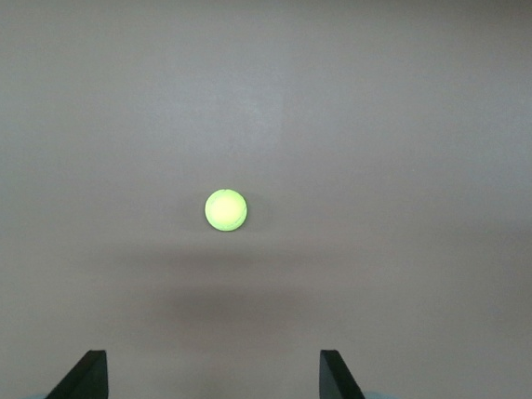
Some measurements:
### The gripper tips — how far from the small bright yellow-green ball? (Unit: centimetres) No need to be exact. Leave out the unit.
40

